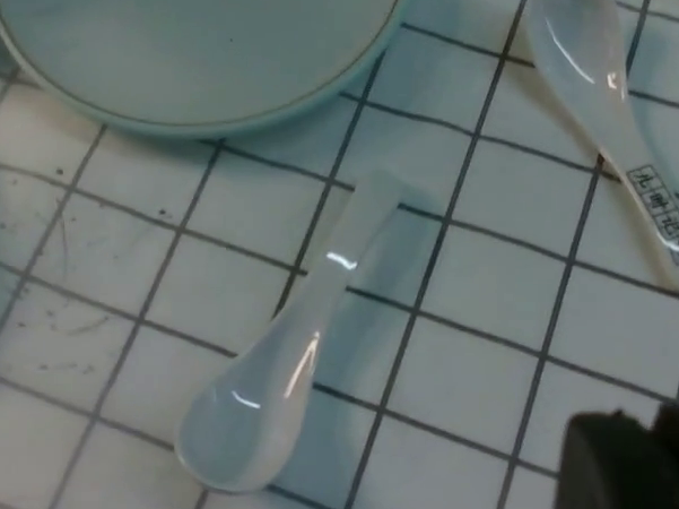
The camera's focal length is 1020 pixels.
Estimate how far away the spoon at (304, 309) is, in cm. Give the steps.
Actual size ~ 13.6 cm
Opposite edges: (210, 487), (377, 174)
Size in pixels = sqrt((377 - 210)**2 + (487 - 174)**2) = 355 px
Distance = focal length * actual size / size in pixels = 1020 * 13.6 / 355 = 39.1 cm
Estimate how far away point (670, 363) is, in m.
0.373
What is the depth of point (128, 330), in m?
0.387
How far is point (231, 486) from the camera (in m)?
0.336
